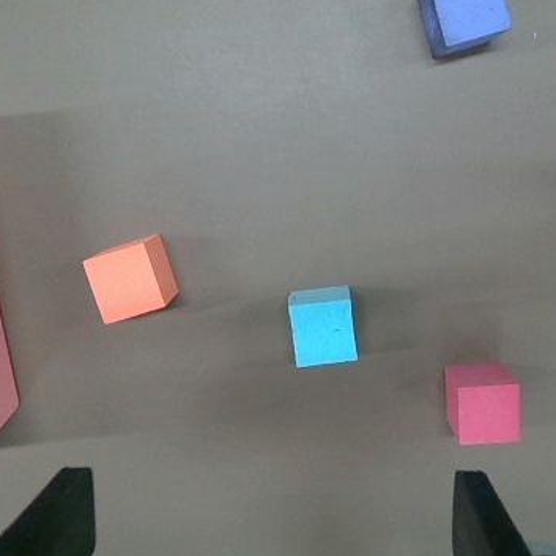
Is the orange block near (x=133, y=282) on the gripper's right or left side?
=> left
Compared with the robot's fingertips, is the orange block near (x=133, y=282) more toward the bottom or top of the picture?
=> top
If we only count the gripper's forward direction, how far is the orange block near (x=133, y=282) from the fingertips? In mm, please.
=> 392 mm
